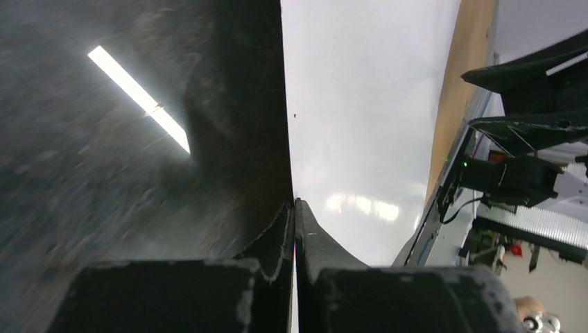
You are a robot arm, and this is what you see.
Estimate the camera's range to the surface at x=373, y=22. Roughly 0.199 m from the viewpoint.
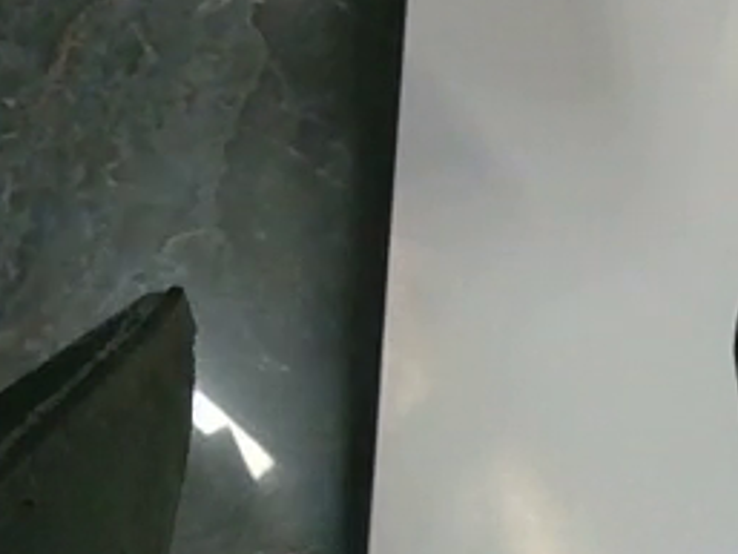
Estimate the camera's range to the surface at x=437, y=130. Roughly 0.186 m from the viewpoint.
